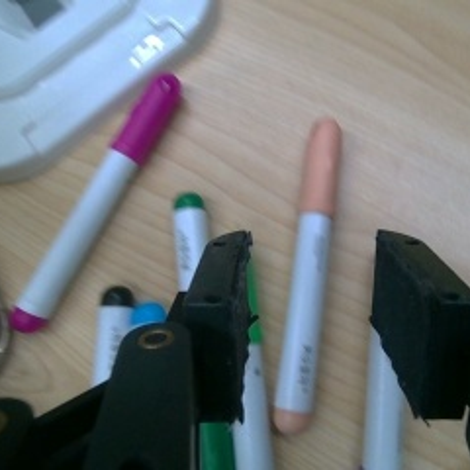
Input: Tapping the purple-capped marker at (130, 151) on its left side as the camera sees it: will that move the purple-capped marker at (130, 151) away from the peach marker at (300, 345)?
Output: no
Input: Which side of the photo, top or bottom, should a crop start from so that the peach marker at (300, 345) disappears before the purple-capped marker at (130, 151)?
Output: bottom
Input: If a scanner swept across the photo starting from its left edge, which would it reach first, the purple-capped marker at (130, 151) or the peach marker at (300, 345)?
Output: the purple-capped marker
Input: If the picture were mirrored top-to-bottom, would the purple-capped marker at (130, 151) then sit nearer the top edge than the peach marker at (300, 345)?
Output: no
